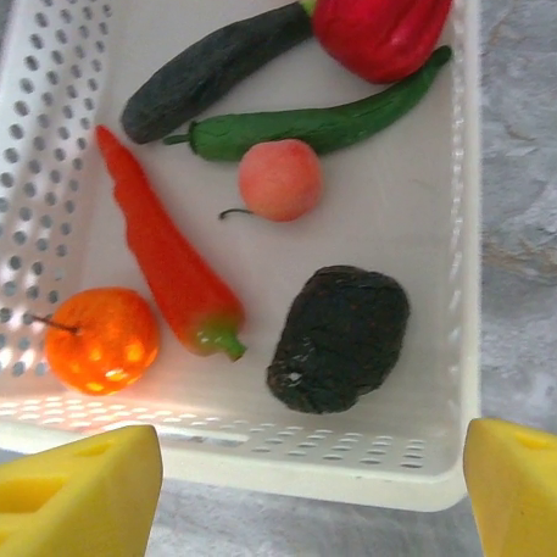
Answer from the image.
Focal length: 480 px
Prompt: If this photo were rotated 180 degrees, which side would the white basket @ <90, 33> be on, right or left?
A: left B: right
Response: B

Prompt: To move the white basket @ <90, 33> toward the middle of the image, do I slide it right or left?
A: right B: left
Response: A

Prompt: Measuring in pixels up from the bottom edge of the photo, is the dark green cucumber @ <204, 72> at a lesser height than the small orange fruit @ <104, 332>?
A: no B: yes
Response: A

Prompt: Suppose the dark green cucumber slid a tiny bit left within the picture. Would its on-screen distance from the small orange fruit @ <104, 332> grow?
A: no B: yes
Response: A

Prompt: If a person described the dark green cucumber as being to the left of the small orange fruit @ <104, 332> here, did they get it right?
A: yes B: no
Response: B

